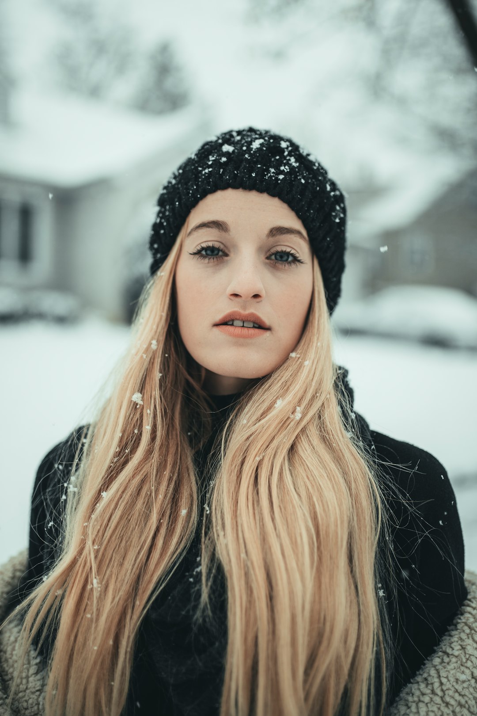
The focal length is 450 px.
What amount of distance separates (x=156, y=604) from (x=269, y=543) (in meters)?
0.39

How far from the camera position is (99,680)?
125 cm

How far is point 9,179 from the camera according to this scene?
938 cm

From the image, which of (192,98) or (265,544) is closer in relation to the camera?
(265,544)

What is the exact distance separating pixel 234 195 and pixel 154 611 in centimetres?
135

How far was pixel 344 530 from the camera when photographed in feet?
4.11

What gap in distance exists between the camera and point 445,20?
3004 mm

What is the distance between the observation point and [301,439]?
1.42 meters

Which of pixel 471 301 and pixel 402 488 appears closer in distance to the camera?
pixel 402 488

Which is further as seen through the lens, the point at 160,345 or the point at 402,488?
the point at 160,345

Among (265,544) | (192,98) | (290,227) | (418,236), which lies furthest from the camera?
(418,236)

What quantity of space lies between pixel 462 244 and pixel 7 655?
7.37m

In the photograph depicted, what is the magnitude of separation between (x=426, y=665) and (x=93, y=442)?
128 cm

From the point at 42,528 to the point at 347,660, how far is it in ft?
3.76

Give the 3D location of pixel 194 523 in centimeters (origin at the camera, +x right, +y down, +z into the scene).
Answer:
(-14, 52, 141)

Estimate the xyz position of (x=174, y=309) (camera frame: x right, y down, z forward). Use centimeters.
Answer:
(-26, -19, 177)

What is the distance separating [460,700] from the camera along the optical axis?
1213 mm

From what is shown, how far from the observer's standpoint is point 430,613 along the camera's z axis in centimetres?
134

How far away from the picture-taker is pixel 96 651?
4.09 ft

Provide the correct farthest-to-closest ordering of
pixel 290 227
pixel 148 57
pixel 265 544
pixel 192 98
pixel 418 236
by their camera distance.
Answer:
1. pixel 418 236
2. pixel 192 98
3. pixel 148 57
4. pixel 290 227
5. pixel 265 544

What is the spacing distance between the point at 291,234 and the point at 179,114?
1030 centimetres

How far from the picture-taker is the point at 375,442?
1.57m

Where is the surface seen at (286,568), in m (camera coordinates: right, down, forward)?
(0.13, 0.56, 1.19)
